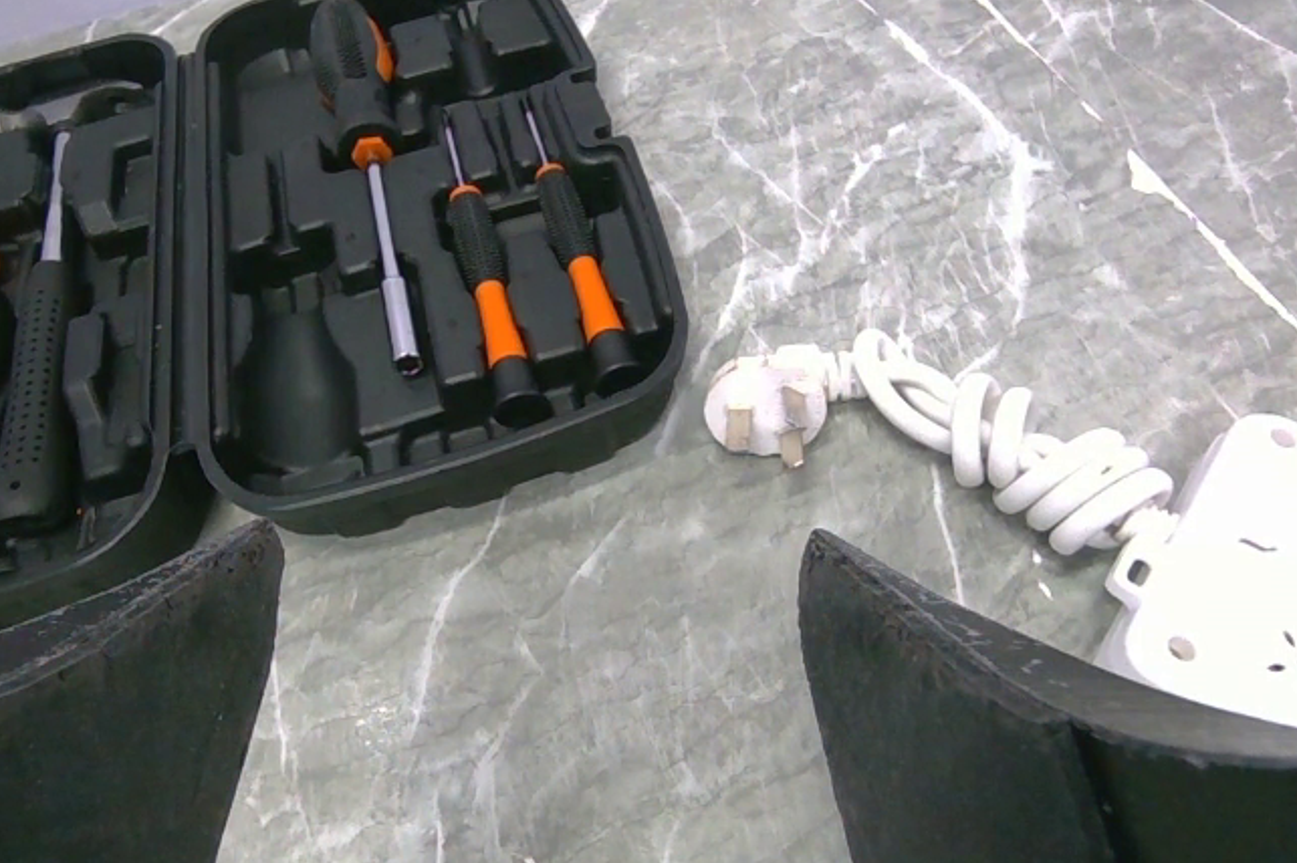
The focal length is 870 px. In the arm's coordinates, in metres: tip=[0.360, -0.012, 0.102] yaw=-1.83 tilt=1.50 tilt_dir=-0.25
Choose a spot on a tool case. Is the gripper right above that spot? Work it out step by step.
Tool case: pixel (222, 365)
Spot straight below the gripper: (600, 711)
Gap right in the picture ≈ -0.109 m
Gap up in the picture ≈ 0.096 m
Picture right, in the arm's axes = (cos(yaw), sin(yaw)) = (cos(-1.83), sin(-1.83)) = (-0.256, -0.967)
Picture up, in the arm's axes = (-sin(yaw), cos(yaw)) = (0.967, -0.256)
Move = gap right · picture right + gap up · picture up = -0.109 · (-0.256, -0.967) + 0.096 · (0.967, -0.256) = (0.121, 0.081) m
New position = tip + move = (0.360, -0.012) + (0.121, 0.081) = (0.481, 0.069) m
Distance to move = √(0.121² + 0.081²) = 0.146 m
Lined up (within 0.02 m)? 0.146 ≥ 0.02, so no
